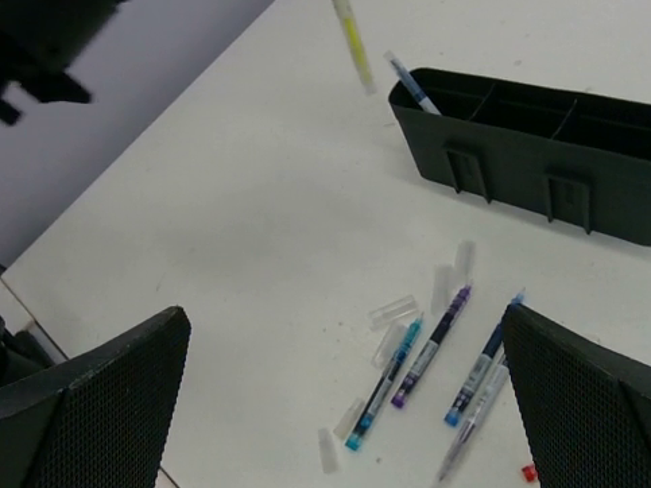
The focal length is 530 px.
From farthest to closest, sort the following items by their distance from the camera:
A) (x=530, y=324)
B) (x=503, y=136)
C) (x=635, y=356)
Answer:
(x=503, y=136), (x=635, y=356), (x=530, y=324)

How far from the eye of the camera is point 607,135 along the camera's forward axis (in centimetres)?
37.8

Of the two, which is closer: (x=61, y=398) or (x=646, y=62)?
(x=61, y=398)

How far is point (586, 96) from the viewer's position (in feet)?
1.231

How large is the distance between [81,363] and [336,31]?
2.381 feet

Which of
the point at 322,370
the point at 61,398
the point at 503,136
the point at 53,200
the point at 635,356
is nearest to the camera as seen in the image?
the point at 61,398

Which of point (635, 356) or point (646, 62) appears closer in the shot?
point (635, 356)

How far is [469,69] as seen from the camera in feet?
1.950

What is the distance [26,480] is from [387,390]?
1.178 feet

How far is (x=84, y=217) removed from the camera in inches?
28.59

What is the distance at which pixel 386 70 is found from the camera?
65.2 centimetres

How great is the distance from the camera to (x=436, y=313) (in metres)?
0.438

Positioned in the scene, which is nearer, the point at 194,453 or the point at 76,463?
the point at 76,463

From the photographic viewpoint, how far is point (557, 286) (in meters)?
0.409

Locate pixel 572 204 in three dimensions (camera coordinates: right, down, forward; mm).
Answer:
(195, -31, 409)

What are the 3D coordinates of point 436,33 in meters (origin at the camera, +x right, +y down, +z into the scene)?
(0.139, -0.265, 0.658)

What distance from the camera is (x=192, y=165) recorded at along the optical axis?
699mm

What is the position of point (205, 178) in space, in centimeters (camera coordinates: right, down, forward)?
(-14.9, -8.2, 67.1)

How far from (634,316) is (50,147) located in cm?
74.1

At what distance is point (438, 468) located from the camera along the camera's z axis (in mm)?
369

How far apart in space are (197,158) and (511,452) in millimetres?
521

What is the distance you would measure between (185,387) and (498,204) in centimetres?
33.4

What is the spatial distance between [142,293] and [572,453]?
21.86 inches
